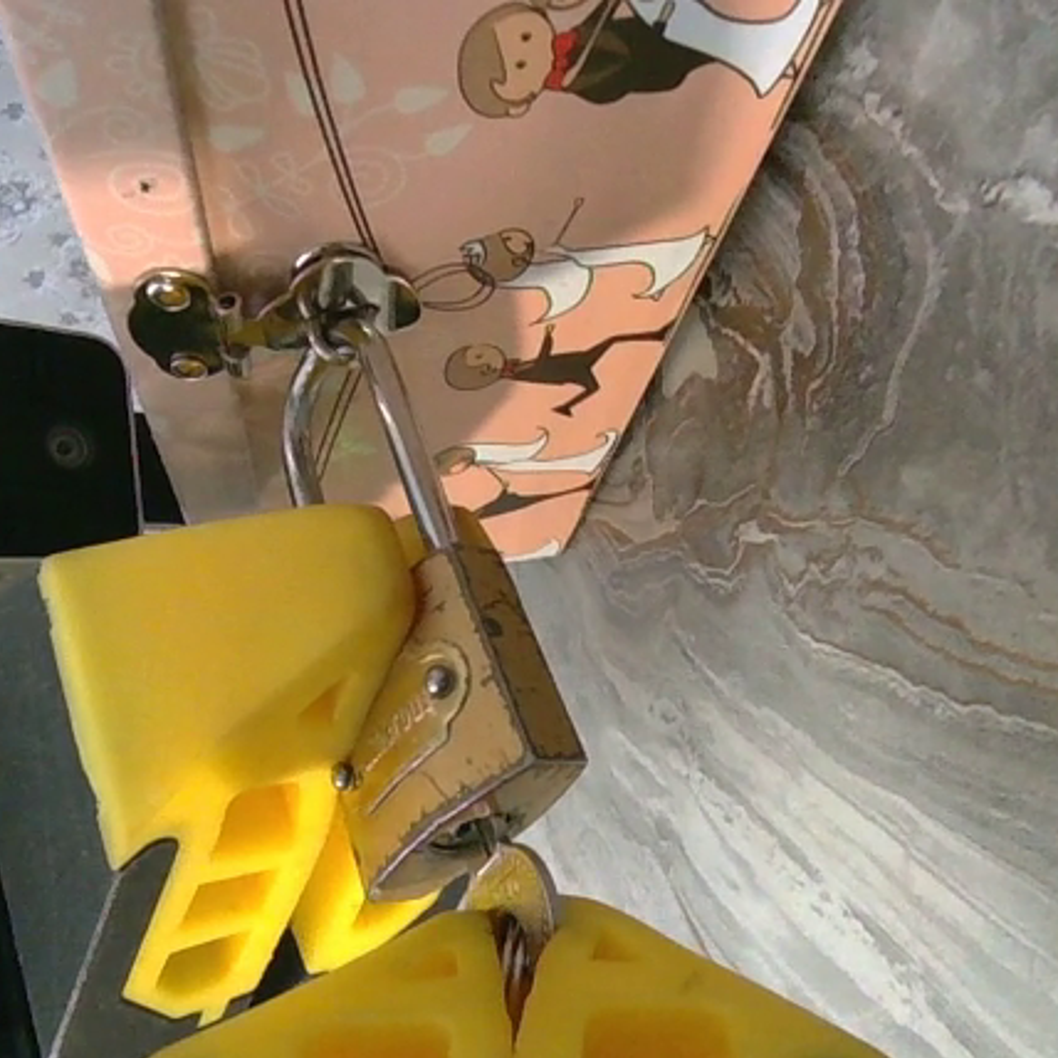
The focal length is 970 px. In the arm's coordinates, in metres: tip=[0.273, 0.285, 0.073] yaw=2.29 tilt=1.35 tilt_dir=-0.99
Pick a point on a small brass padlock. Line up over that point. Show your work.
Small brass padlock: pixel (458, 703)
Going straight down, the gripper lands at: (997, 880)
Offset right in the picture ≈ -0.007 m
Offset up in the picture ≈ 0.024 m
Picture right, in the arm's axes = (cos(yaw), sin(yaw)) = (cos(2.29), sin(2.29)) = (-0.659, 0.752)
Picture up, in the arm's axes = (-sin(yaw), cos(yaw)) = (-0.752, -0.659)
Move = offset right * picture right + offset up * picture up = -0.007 * (-0.659, 0.752) + 0.024 * (-0.752, -0.659) = (-0.013, -0.021) m
Goal = tip + move = (0.273, 0.285) + (-0.013, -0.021) = (0.260, 0.264) m
Length of the move = sqrt((-0.013)^2 + (-0.021)^2) = 0.025 m
Lined up to begin with (within 0.02 m)? 0.025 >= 0.02, so no
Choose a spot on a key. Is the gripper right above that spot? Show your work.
Key: pixel (510, 893)
Going straight down, the gripper lands at: (997, 880)
Offset right in the picture ≈ 0.003 m
Offset up in the picture ≈ 0.009 m
Picture right, in the arm's axes = (cos(yaw), sin(yaw)) = (cos(2.29), sin(2.29)) = (-0.659, 0.752)
Picture up, in the arm's axes = (-sin(yaw), cos(yaw)) = (-0.752, -0.659)
Move = offset right * picture right + offset up * picture up = 0.003 * (-0.659, 0.752) + 0.009 * (-0.752, -0.659) = (-0.009, -0.004) m
Goal = tip + move = (0.273, 0.285) + (-0.009, -0.004) = (0.264, 0.281) m
Length of the move = sqrt((-0.009)^2 + (-0.004)^2) = 0.010 m
Lined up (within 0.02 m)? 0.010 < 0.02, so yes
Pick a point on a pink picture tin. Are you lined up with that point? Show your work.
Pink picture tin: pixel (423, 147)
Going straight down, the gripper lands at: (997, 880)
Offset right in the picture ≈ -0.037 m
Offset up in the picture ≈ 0.076 m
Picture right, in the arm's axes = (cos(yaw), sin(yaw)) = (cos(2.29), sin(2.29)) = (-0.659, 0.752)
Picture up, in the arm's axes = (-sin(yaw), cos(yaw)) = (-0.752, -0.659)
Move = offset right * picture right + offset up * picture up = -0.037 * (-0.659, 0.752) + 0.076 * (-0.752, -0.659) = (-0.033, -0.078) m
Goal = tip + move = (0.273, 0.285) + (-0.033, -0.078) = (0.240, 0.207) m
Length of the move = sqrt((-0.033)^2 + (-0.078)^2) = 0.085 m
Lined up (within 0.02 m)? 0.085 >= 0.02, so no
